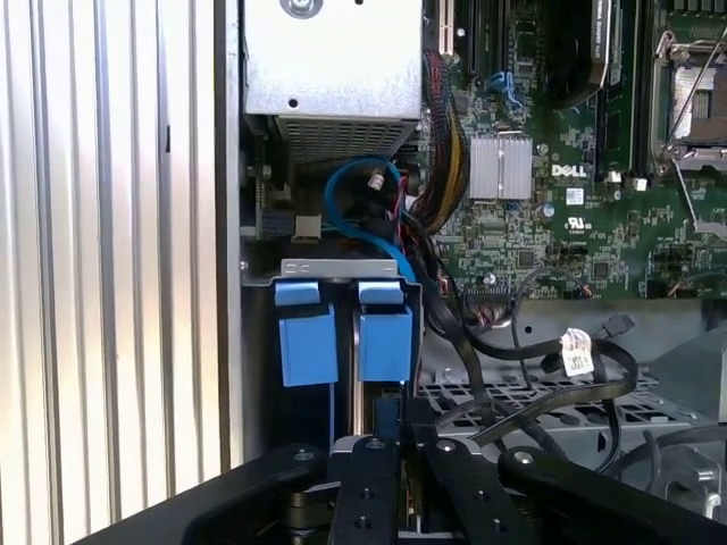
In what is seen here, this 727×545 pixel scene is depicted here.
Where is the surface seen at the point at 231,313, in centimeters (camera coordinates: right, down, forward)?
(-4.7, 1.3, 15.8)

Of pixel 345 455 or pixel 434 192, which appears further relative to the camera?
pixel 434 192

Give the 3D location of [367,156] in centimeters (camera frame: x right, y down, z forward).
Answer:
(0.1, -5.9, 21.8)

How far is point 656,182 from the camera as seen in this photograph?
325 mm

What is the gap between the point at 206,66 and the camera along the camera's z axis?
31.2 centimetres

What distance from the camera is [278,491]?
0.325ft

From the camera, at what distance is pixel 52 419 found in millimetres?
316

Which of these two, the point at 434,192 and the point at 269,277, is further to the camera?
the point at 434,192

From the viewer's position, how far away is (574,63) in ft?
0.850

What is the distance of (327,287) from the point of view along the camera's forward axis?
17.7 cm

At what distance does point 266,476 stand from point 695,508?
201mm

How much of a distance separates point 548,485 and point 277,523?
0.199 ft

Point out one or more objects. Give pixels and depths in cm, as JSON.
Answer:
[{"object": "grey metal cage", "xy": [340, 268], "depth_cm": 17.1}]

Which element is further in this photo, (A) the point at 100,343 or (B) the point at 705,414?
(A) the point at 100,343

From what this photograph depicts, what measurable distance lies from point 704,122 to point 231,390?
0.370m

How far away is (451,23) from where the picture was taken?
28.8 cm

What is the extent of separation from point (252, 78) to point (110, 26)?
8.88 inches

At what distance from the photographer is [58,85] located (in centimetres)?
30.1
